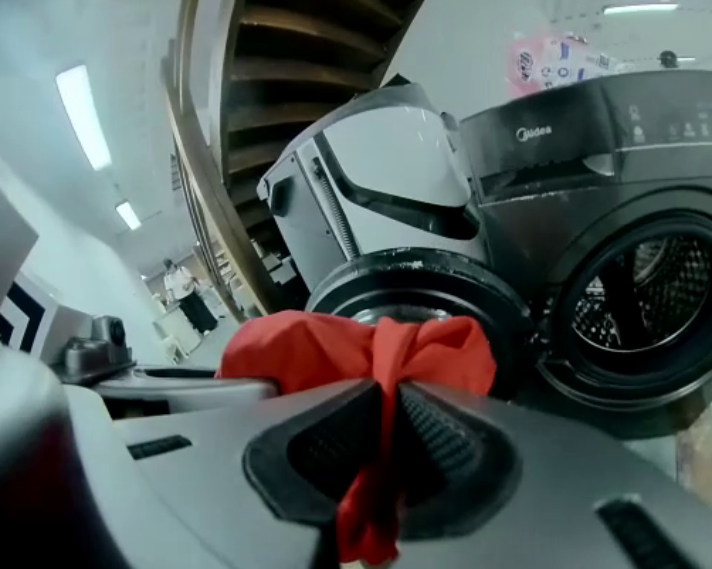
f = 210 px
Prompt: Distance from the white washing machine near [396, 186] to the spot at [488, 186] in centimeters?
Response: 27.3

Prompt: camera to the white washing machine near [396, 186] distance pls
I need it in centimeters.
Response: 49.6

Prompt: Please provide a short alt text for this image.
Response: A gripper holds a red cloth in front of a dark Midea washing machine with its door open, near a wooden staircase.

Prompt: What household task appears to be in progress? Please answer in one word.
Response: Laundry

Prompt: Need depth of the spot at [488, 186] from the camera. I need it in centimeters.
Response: 26.2

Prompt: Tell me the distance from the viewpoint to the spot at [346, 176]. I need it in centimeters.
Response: 53.3

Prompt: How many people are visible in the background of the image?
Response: One person

